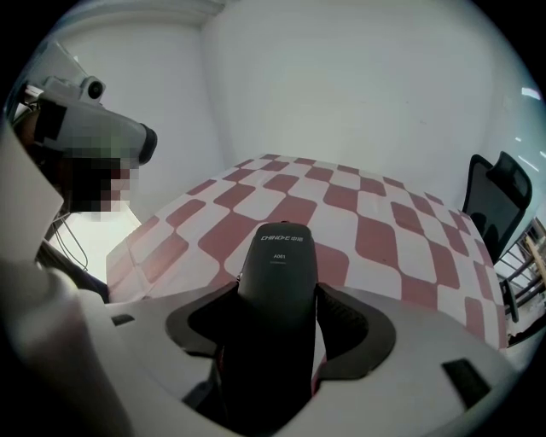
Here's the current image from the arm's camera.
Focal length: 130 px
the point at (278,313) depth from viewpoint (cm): 7.7
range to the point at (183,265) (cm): 15.1
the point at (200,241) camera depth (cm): 18.1
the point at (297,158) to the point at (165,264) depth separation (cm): 27.5
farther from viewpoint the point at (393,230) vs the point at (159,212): point at (159,212)
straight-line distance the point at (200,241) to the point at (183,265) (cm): 4.3
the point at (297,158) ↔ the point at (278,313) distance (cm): 45.3
